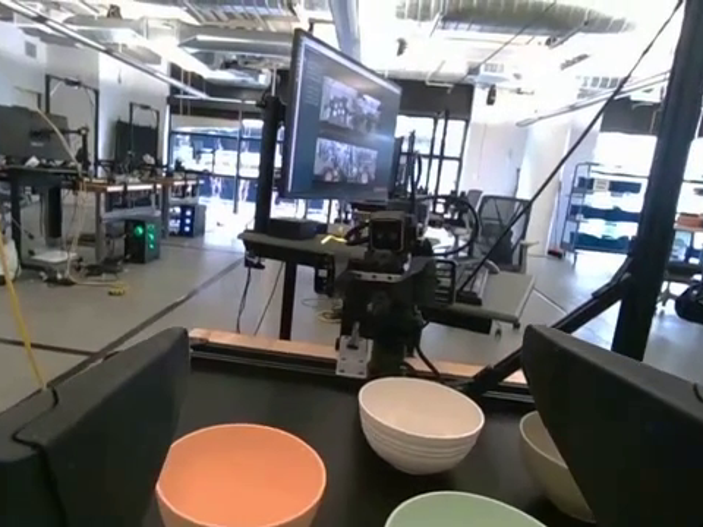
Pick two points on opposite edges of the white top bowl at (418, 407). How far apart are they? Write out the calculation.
Real size ≈ 15.0 cm
Edges: (360, 398), (484, 419)
Size in pixels = √((484 − 360)² + (419 − 398)²) = 126 px
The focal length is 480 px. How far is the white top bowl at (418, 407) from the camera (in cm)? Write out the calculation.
Distance from the camera = focal length × real size / size in pixels = 480 × 15.0 / 126 = 57.1 cm
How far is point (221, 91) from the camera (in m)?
5.586
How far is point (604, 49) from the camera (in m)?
4.520
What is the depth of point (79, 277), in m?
3.949
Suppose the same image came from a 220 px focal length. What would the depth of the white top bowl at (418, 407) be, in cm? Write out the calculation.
Distance from the camera = focal length × real size / size in pixels = 220 × 15.0 / 126 = 26.2 cm
